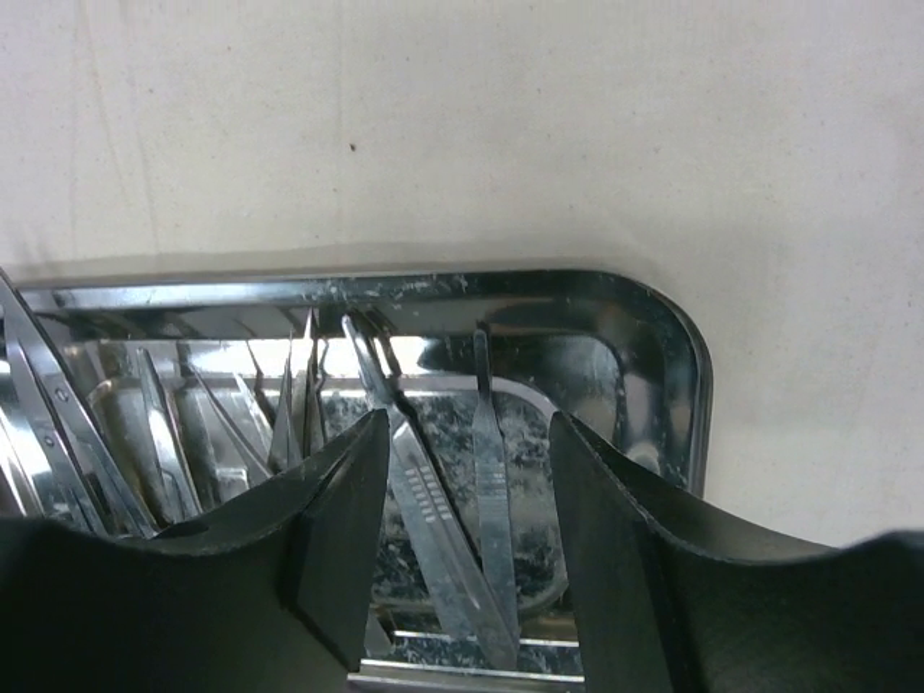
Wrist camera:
In the left-right direction, the thin silver instrument at pixel (495, 530) is displaced from the claw by 0.009 m to the right.
In the gripper's forward direction, the gap from the tips to the shiny steel tray at pixel (592, 345) measures 0.021 m.
In the photo, the shiny steel tray at pixel (592, 345) is found to the right of the gripper.
